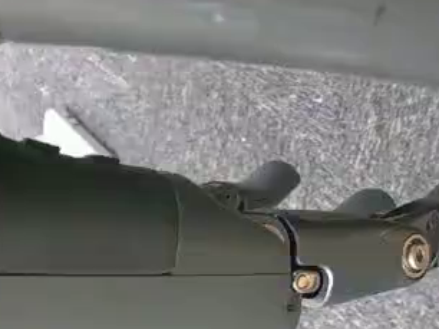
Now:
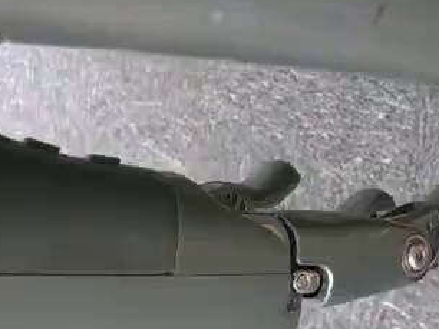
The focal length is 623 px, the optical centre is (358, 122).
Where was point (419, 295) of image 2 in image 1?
hidden
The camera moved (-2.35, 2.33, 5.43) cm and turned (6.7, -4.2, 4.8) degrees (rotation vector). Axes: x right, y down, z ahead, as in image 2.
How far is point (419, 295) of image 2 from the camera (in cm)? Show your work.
Same point in image 1: hidden, so can't triangulate
Depth ≈ 72.2 cm
